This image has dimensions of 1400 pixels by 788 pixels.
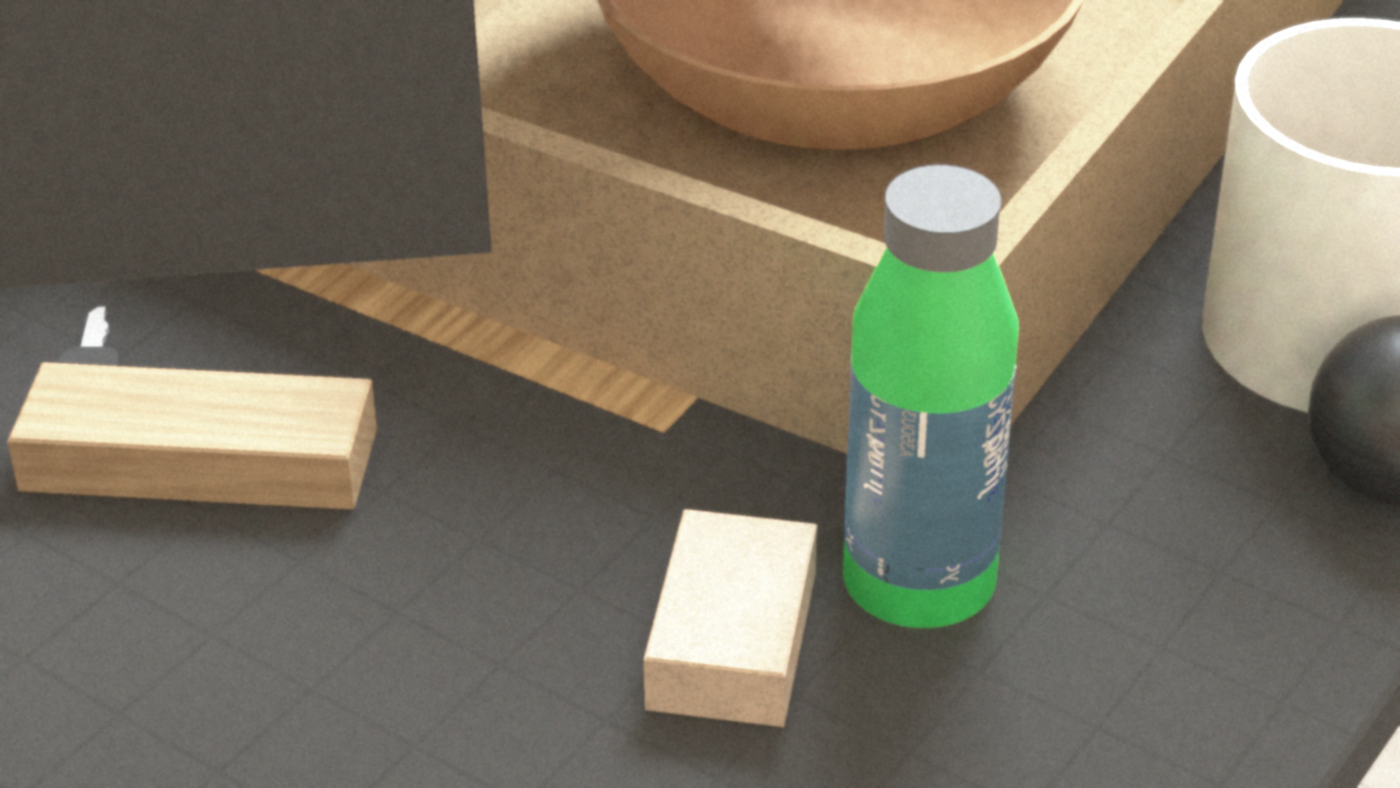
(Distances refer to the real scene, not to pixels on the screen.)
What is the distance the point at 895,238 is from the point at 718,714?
143mm

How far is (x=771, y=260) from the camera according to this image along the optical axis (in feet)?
2.618

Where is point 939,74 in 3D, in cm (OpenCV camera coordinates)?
(8.8, -11.7, 97.9)

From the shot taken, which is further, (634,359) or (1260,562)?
(634,359)

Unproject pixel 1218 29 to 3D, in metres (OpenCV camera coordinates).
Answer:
(0.173, -0.122, 0.895)

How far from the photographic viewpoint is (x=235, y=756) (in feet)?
2.403

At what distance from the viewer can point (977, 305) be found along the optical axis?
70.5cm

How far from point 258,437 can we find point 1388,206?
0.342 meters

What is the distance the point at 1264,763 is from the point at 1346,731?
0.027 meters

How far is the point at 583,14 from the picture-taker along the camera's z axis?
102.1 centimetres

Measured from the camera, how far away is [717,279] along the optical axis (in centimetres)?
81.5

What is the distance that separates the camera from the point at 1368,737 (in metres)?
0.744

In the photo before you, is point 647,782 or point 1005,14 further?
point 1005,14

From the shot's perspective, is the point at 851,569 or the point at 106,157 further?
the point at 851,569

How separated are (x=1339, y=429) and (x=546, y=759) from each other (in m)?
0.251

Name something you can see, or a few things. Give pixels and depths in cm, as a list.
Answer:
- box (731,618): 74.2 cm
- mug (1305,206): 79.8 cm

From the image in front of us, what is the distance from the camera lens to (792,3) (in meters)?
1.015

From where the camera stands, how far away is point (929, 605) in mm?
763
